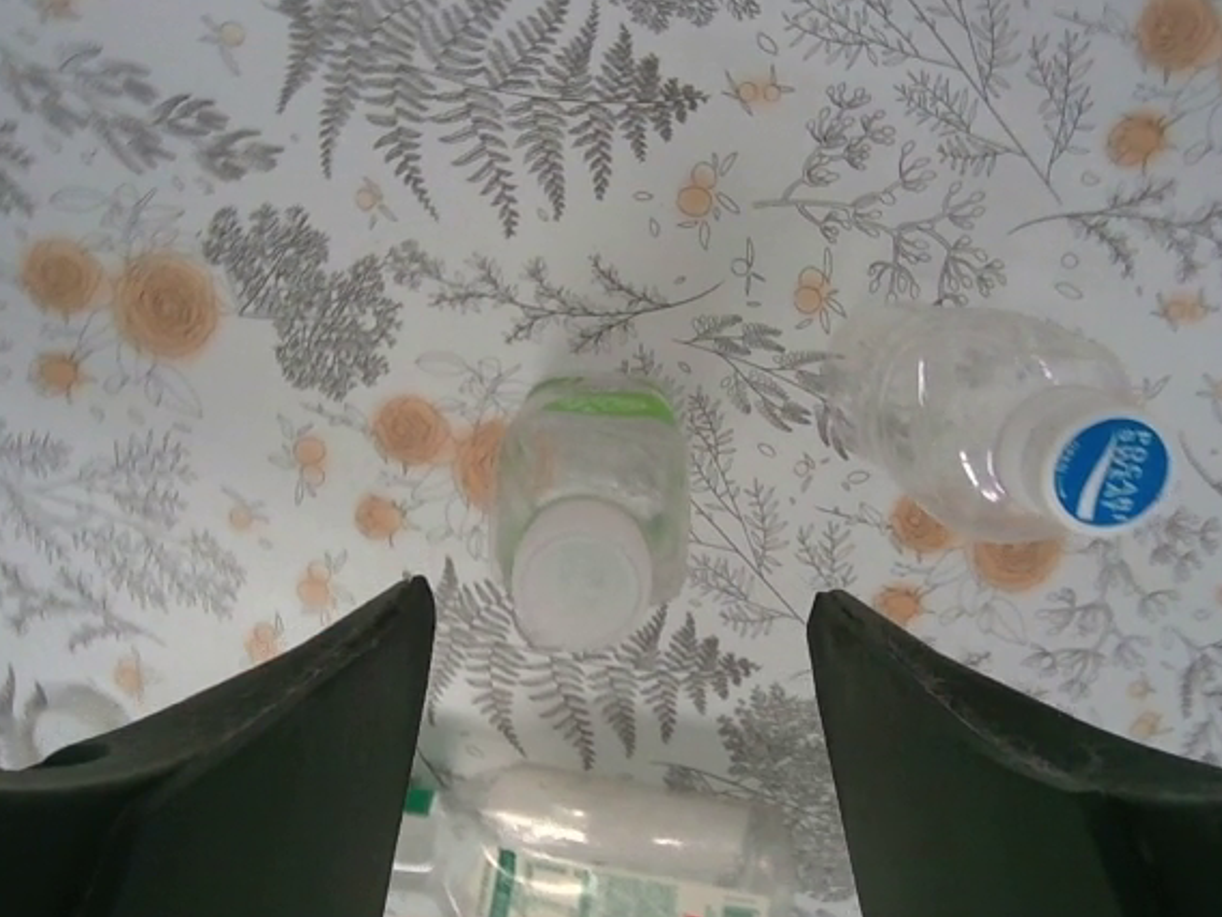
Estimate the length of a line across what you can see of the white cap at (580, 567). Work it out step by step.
Real size ≈ 3.7 cm
Edge pixels: (580, 498), (580, 651)
Size in pixels = 651 - 498 = 153 px
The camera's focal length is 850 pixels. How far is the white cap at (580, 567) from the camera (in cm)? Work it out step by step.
Depth = focal length · real size / size in pixels = 850 · 3.7 / 153 = 20.6 cm
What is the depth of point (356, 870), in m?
0.11
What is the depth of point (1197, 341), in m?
0.34
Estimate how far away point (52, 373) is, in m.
0.34
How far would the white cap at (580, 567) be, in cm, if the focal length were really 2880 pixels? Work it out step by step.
Depth = focal length · real size / size in pixels = 2880 · 3.7 / 153 = 69.6 cm
